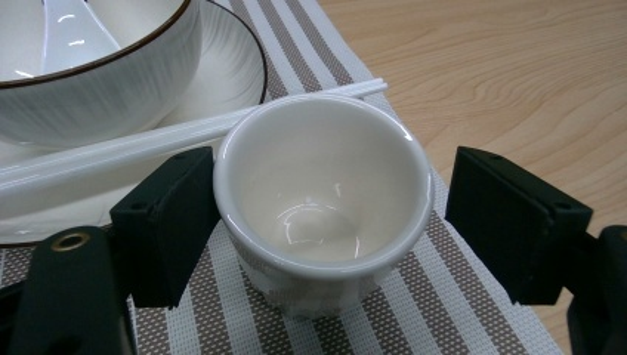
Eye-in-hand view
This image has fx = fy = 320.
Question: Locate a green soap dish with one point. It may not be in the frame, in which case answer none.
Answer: none

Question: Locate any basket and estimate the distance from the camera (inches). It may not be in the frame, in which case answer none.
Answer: none

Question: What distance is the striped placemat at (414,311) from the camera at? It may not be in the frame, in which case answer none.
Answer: 5.5 in

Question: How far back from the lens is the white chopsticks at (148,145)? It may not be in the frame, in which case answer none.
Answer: 5.2 in

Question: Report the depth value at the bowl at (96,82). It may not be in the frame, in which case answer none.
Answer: 4.2 in

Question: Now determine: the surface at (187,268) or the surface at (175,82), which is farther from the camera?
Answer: the surface at (175,82)

